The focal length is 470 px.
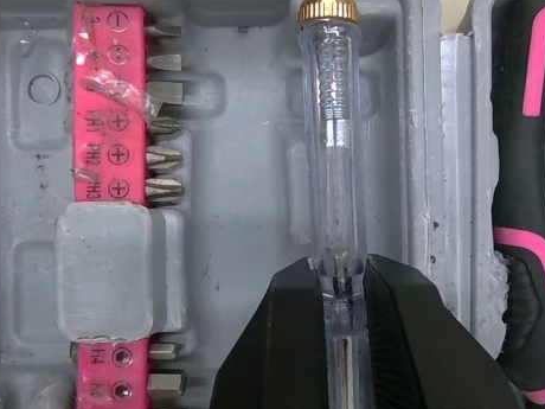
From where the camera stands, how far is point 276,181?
11.6 centimetres

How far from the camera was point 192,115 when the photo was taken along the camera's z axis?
11.8cm

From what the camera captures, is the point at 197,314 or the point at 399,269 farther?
the point at 197,314

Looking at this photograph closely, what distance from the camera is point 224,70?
0.389 feet

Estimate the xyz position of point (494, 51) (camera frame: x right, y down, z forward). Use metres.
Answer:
(0.055, -0.038, 0.112)

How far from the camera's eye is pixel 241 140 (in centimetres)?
11.7

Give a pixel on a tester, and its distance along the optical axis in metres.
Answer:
[328,141], 0.104 metres

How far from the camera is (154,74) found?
0.118 meters

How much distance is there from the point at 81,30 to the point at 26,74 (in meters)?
0.023

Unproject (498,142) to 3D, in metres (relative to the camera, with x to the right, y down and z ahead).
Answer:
(0.054, -0.015, 0.108)

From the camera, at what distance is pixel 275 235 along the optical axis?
4.53 inches

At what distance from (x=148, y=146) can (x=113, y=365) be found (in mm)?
52

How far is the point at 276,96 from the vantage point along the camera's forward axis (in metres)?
0.117

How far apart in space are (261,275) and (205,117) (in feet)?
0.137

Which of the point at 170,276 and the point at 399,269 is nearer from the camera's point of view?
the point at 399,269

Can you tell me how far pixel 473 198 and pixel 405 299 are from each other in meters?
0.044

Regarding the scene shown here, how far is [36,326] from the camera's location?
0.383ft
